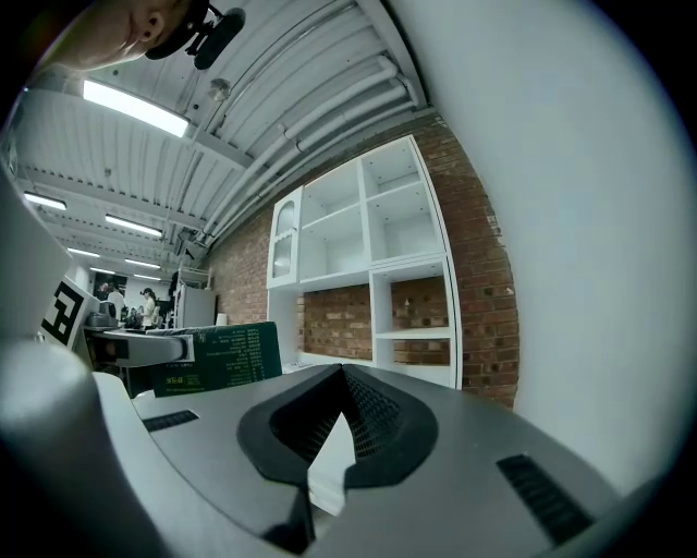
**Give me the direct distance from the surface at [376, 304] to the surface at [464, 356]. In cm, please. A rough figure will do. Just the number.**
51

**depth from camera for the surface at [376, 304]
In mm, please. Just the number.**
620

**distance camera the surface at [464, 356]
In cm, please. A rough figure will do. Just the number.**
64

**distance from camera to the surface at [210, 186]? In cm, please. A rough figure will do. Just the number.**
177

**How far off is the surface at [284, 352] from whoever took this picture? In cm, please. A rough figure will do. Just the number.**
100

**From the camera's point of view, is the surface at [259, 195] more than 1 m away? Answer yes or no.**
yes

